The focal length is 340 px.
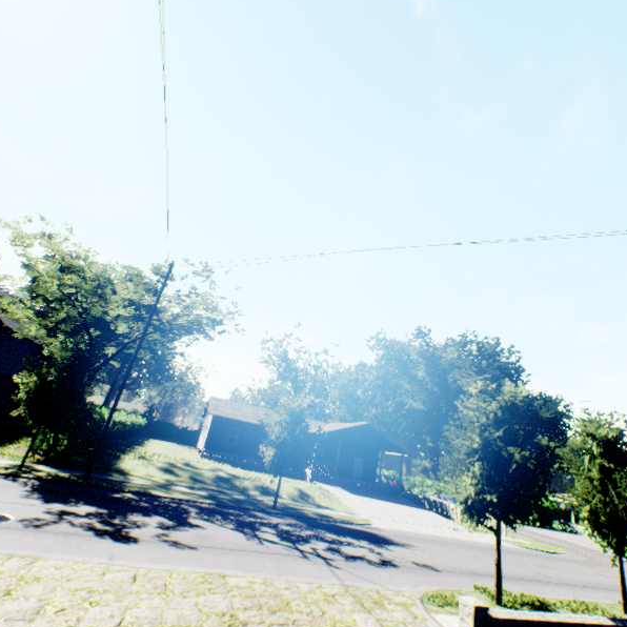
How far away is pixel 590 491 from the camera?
12793mm

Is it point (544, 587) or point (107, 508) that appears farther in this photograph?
point (544, 587)

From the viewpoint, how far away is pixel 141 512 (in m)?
12.6

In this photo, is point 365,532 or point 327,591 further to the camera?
point 365,532

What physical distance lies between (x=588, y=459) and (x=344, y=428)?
22.8 metres

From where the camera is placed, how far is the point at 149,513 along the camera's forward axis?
12.7 metres

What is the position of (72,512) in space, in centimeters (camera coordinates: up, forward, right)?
(-659, 1104, -788)

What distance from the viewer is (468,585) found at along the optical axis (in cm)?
1158

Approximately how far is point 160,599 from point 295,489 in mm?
19797

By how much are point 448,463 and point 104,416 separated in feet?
73.8

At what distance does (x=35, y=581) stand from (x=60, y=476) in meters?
11.7

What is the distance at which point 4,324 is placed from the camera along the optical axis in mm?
26728

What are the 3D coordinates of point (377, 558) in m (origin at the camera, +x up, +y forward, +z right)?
(-9.57, 12.72, 2.49)

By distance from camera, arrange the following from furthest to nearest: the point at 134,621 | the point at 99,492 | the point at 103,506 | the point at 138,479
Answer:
the point at 138,479 > the point at 99,492 > the point at 103,506 > the point at 134,621

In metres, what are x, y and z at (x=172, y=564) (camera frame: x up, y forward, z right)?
(-6.41, 8.44, -3.57)

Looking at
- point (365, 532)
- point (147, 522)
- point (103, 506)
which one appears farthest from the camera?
point (365, 532)

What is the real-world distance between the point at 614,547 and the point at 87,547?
17.7 metres

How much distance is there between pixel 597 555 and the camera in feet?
83.6

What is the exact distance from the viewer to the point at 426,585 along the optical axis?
1061 centimetres

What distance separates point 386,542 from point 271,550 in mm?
7447

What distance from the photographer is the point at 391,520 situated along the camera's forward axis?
23.0 metres

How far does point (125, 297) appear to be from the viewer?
70.4 feet

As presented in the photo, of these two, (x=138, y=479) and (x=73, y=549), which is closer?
(x=73, y=549)
